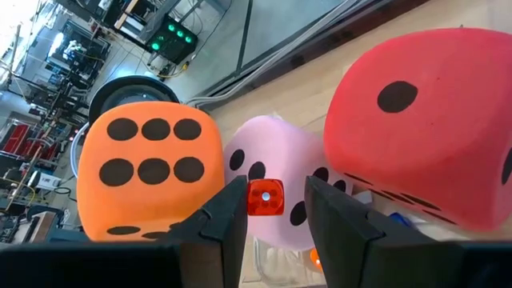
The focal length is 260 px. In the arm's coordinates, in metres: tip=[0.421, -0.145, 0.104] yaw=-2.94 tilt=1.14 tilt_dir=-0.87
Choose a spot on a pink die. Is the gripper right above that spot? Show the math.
Pink die: at (273, 151)
Where the gripper would land: (279, 187)
Offset right in the image ≈ -0.032 m
Offset up in the image ≈ 0.044 m
Image right, in the arm's axes = (cos(yaw), sin(yaw)) = (cos(-2.94), sin(-2.94)) = (-0.980, -0.200)
Image up, in the arm's axes = (-sin(yaw), cos(yaw)) = (0.200, -0.980)
Move = offset right × image right + offset up × image up = -0.032 × (-0.980, -0.200) + 0.044 × (0.200, -0.980) = (0.040, -0.037) m
New position = tip + move = (0.421, -0.145) + (0.040, -0.037) = (0.461, -0.182) m
Distance to move = √(0.040² + (-0.037)²) = 0.054 m
Lined up (within 0.02 m)? 0.054 ≥ 0.02, so no
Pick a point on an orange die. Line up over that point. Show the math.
Orange die: at (152, 168)
Where the gripper would land: (279, 187)
Offset right in the image ≈ -0.068 m
Offset up in the image ≈ 0.023 m
Image right, in the arm's axes = (cos(yaw), sin(yaw)) = (cos(-2.94), sin(-2.94)) = (-0.980, -0.200)
Image up, in the arm's axes = (-sin(yaw), cos(yaw)) = (0.200, -0.980)
Move = offset right × image right + offset up × image up = -0.068 × (-0.980, -0.200) + 0.023 × (0.200, -0.980) = (0.071, -0.009) m
New position = tip + move = (0.421, -0.145) + (0.071, -0.009) = (0.492, -0.154) m
Distance to move = √(0.071² + (-0.009)²) = 0.072 m
Lined up before moving (within 0.02 m)? 0.072 ≥ 0.02, so no
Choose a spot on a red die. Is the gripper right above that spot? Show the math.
Red die: at (266, 199)
Where the gripper would land: (279, 187)
Offset right in the image ≈ 0.000 m
Offset up in the image ≈ -0.007 m
Image right, in the arm's axes = (cos(yaw), sin(yaw)) = (cos(-2.94), sin(-2.94)) = (-0.980, -0.200)
Image up, in the arm's axes = (-sin(yaw), cos(yaw)) = (0.200, -0.980)
Move = offset right × image right + offset up × image up = 0.000 × (-0.980, -0.200) + (-0.007) × (0.200, -0.980) = (-0.001, 0.007) m
New position = tip + move = (0.421, -0.145) + (-0.001, 0.007) = (0.420, -0.138) m
Distance to move = √((-0.001)² + 0.007²) = 0.007 m
Lined up (within 0.02 m)? 0.007 < 0.02, so yes
